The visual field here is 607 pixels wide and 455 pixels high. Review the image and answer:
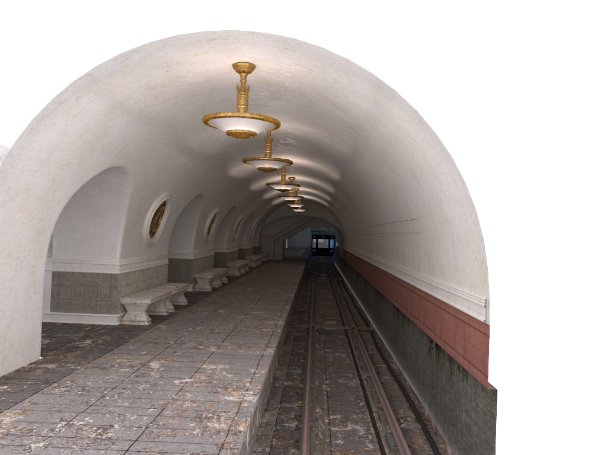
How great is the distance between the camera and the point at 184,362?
7.31 metres

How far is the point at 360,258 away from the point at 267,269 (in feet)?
20.4

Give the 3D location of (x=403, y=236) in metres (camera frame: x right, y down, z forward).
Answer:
(2.02, 0.17, 10.55)

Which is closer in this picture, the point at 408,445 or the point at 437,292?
the point at 408,445

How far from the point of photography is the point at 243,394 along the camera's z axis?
236 inches

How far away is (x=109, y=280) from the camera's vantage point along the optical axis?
10003mm

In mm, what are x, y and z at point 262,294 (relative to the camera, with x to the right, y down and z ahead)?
(-1213, 2009, 15701)

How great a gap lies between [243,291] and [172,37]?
11.5 metres

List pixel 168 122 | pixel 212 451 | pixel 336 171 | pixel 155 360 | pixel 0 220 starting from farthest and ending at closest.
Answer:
pixel 336 171 > pixel 168 122 > pixel 155 360 > pixel 0 220 > pixel 212 451

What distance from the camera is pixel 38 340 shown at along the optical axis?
718 cm

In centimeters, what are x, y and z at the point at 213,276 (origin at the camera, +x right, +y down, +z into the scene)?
(-278, 153, 1626)

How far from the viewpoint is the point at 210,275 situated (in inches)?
632

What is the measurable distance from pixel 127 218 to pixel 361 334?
8084mm

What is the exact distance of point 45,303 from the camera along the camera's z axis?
10025 mm

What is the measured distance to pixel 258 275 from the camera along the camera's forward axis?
22.8 metres

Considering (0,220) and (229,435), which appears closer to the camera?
(229,435)

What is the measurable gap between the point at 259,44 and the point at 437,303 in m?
4.52

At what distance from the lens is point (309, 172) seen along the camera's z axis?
17.6 m

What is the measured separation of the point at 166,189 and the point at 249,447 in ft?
24.0

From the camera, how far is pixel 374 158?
927cm

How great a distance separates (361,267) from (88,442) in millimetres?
16860

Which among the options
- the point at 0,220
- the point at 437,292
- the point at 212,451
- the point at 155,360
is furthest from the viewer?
the point at 437,292
